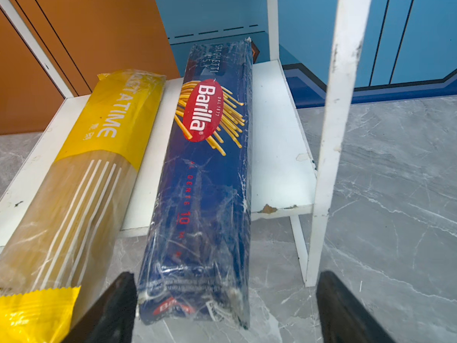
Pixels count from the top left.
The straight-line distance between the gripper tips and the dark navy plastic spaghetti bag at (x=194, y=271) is 4 cm.
